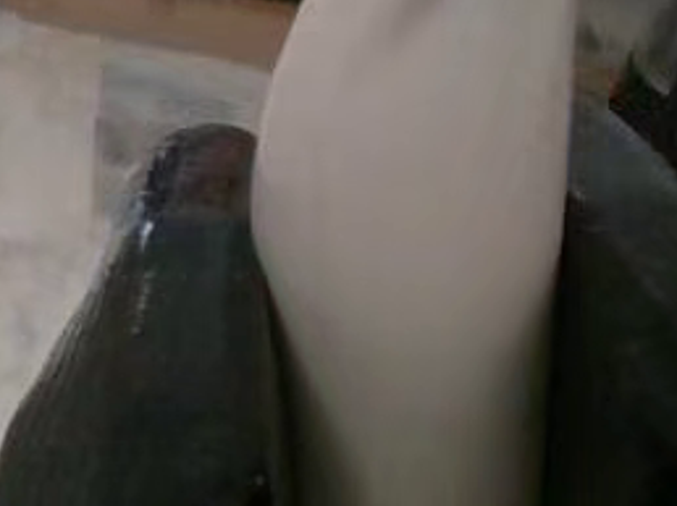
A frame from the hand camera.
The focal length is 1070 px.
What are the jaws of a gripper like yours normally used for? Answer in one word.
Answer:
Grasping
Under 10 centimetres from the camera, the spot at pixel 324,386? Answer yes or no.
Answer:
yes
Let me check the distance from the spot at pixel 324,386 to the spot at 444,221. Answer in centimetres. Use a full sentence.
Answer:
The segment joining the spot at pixel 324,386 and the spot at 444,221 has a length of 1.5 centimetres.
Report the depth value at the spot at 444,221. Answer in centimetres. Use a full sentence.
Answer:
The camera's distance to the spot at 444,221 comes out to 6.5 centimetres.
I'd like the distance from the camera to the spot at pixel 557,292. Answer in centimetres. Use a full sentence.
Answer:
In camera coordinates, the spot at pixel 557,292 has a depth of 7.1 centimetres.
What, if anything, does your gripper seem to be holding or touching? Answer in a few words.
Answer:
A smooth, cream-coloured object
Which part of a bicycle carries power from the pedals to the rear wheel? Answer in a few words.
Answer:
Usually the chain
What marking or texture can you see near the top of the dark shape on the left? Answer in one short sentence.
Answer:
It has a glossy surface with small pale highlights along its edge.
